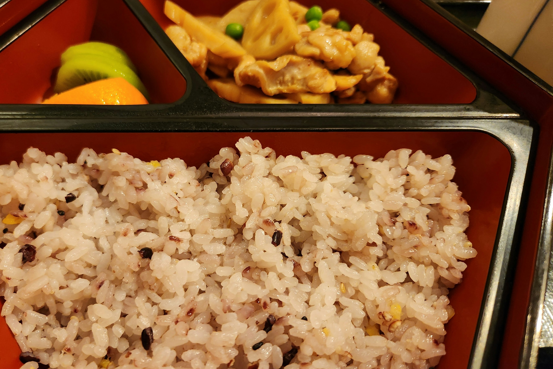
How long is the cooked chicken piece at (285, 75), as best you can tell (centimetres)? Spell it out.
=> Four centimetres
How far off is the orange segment from whoever took this picture (centimetres)? Spell it out.
=> Sixteen centimetres
